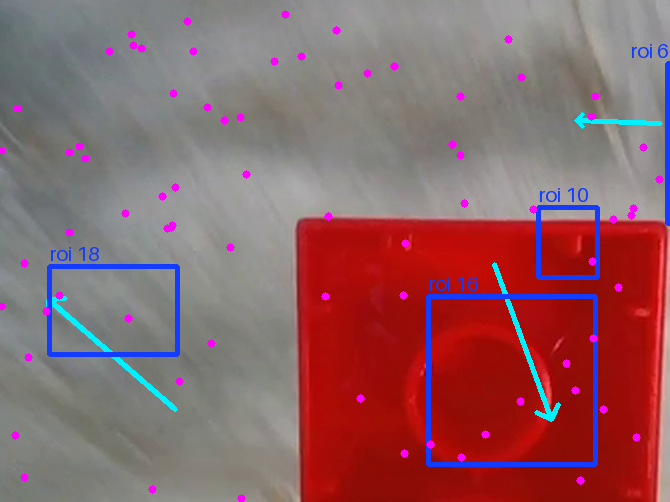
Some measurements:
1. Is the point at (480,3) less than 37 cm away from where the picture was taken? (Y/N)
Y.
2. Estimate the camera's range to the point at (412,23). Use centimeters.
Roughly 26.1 cm.
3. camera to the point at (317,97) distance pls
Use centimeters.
Roughly 26.0 cm.
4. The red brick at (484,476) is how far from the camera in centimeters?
Roughly 6.5 cm.
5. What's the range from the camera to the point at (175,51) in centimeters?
Roughly 27.4 cm.
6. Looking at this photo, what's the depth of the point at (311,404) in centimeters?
Roughly 6.7 cm.
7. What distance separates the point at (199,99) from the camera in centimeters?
Roughly 26.8 cm.
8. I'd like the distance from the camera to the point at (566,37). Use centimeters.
Roughly 25.0 cm.
